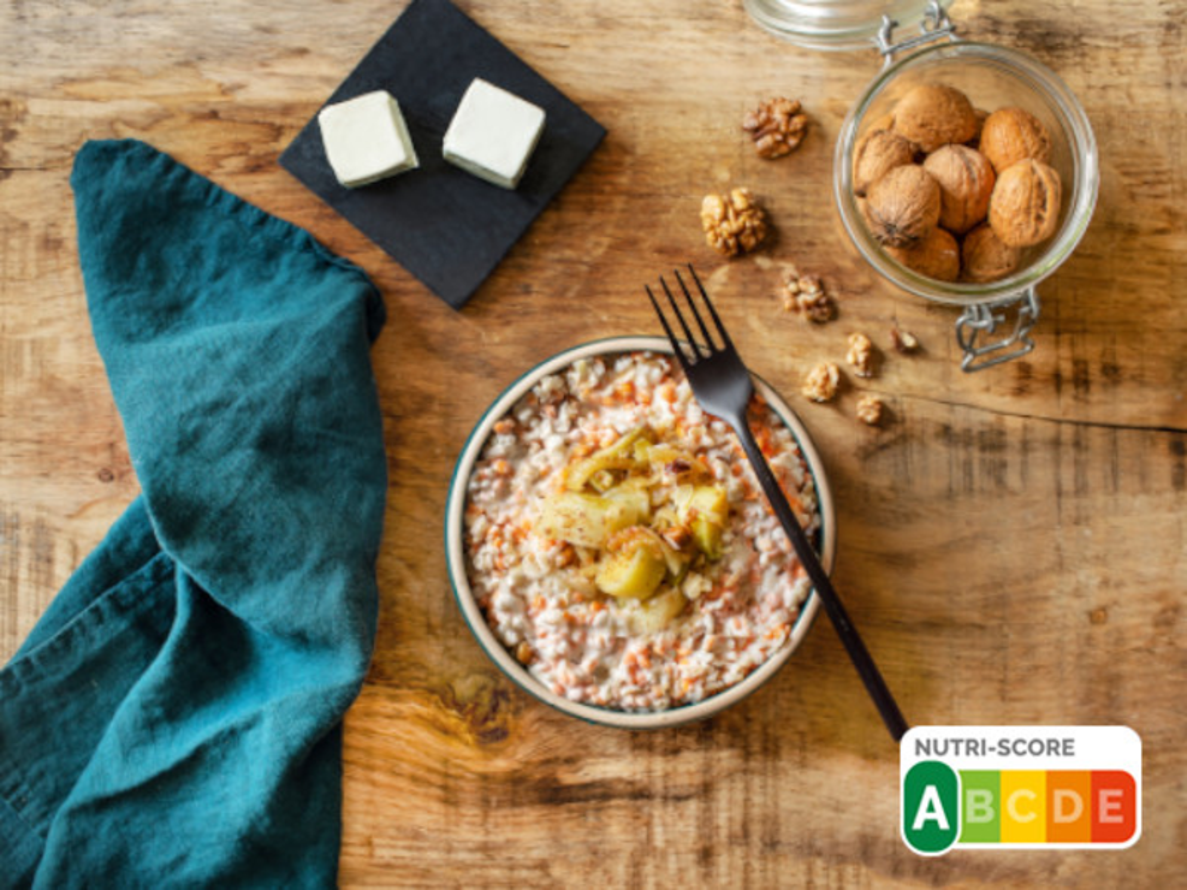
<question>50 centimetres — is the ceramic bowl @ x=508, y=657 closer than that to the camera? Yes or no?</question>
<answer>No.</answer>
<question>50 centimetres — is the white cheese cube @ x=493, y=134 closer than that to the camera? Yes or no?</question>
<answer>No.</answer>
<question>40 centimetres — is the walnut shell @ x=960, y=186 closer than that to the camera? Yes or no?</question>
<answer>No.</answer>
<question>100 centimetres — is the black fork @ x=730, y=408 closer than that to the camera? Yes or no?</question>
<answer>Yes.</answer>
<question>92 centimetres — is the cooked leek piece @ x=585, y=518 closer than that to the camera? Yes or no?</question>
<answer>Yes.</answer>
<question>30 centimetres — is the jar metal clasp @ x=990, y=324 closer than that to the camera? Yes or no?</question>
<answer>No.</answer>
